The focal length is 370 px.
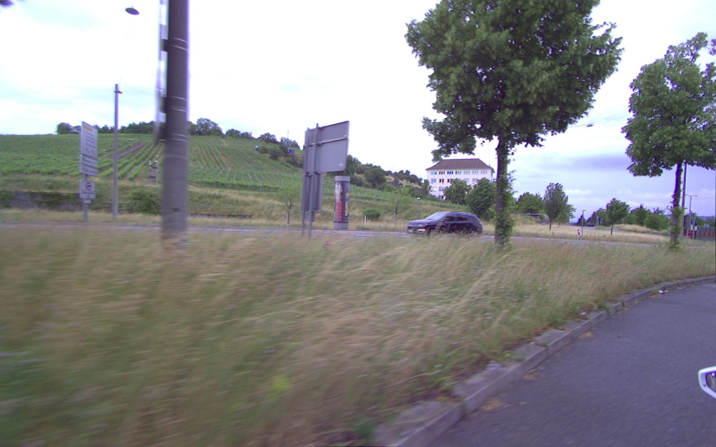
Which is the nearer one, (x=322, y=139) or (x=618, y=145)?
(x=322, y=139)

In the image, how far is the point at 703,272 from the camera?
12.2m

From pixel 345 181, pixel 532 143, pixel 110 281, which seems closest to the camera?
pixel 110 281

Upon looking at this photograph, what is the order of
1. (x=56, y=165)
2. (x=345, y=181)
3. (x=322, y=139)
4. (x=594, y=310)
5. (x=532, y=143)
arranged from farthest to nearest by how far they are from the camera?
(x=56, y=165) > (x=345, y=181) > (x=532, y=143) > (x=322, y=139) > (x=594, y=310)

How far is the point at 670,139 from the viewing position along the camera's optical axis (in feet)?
48.0

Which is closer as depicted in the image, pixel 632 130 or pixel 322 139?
pixel 322 139

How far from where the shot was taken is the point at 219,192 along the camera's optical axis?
54124mm

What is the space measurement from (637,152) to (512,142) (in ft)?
32.1

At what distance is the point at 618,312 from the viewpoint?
6662 millimetres

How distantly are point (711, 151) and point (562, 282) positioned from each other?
1251 centimetres

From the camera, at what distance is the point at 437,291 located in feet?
17.1

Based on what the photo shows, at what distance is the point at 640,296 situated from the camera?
827 centimetres

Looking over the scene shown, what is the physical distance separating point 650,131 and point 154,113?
17764 mm

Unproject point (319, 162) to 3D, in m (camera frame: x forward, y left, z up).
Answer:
(9.69, 1.10, 1.60)

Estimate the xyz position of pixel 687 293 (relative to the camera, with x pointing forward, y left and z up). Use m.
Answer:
(8.85, -7.86, -1.56)

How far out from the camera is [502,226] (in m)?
10.7

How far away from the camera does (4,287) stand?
3.73 meters

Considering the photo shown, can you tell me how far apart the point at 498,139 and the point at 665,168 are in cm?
1255

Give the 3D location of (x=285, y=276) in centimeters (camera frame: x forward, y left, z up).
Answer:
(474, 97, -63)

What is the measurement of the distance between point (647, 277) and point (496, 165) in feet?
16.4

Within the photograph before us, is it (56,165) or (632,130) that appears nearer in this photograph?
(632,130)

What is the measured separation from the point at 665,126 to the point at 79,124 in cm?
2858

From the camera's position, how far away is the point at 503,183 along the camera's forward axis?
422 inches
